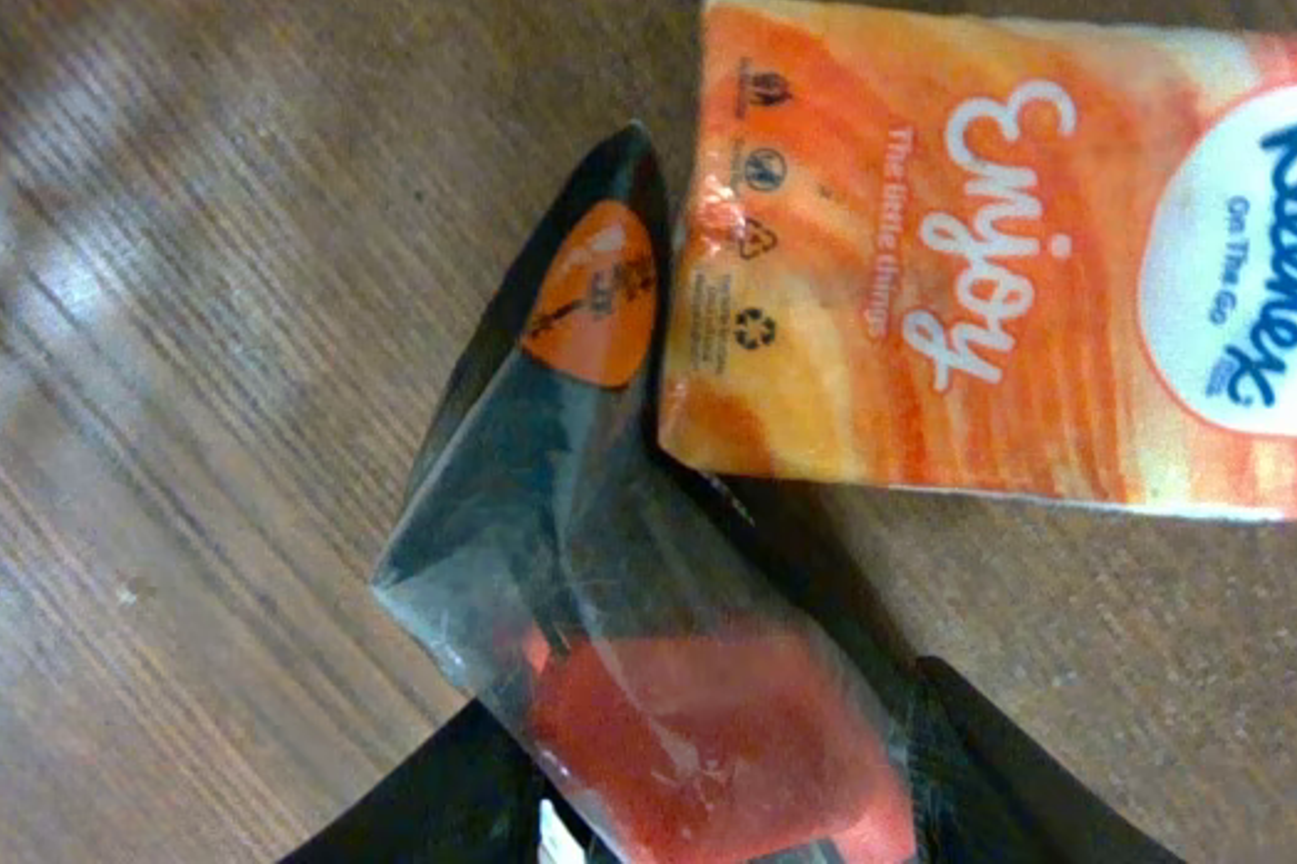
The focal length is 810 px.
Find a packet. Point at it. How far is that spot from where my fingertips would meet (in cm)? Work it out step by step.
Where the fingertips would meet: pixel (724, 704), depth: about 9.5 cm
Packet: pixel (1035, 216), depth: about 8.0 cm
Forward = object depth - fingertip depth = 8.0 - 9.5 = -1.5 cm
Right of the fingertips: about 3.1 cm
Down from the fingertips: about -5.4 cm
Straight-line distance = sqrt(forward^2 + right^2 + down^2) = sqrt((-1.5)^2 + 3.1^2 + (-5.4)^2) = 6.4 cm
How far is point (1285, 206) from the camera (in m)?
0.08
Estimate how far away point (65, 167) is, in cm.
12.2
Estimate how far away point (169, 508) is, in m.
0.13
